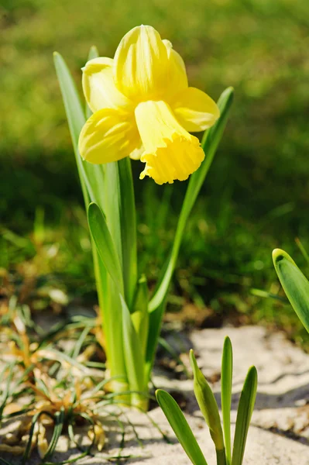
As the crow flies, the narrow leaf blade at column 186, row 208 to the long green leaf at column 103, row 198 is 0.049 m.
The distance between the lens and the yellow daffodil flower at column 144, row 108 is 0.433 m.
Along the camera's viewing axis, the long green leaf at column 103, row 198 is 0.507 m out.
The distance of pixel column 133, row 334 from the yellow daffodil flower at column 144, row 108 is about 0.141 m.
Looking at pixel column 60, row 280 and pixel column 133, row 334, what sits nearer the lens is pixel column 133, row 334.
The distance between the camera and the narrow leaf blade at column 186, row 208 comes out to 0.503 m.
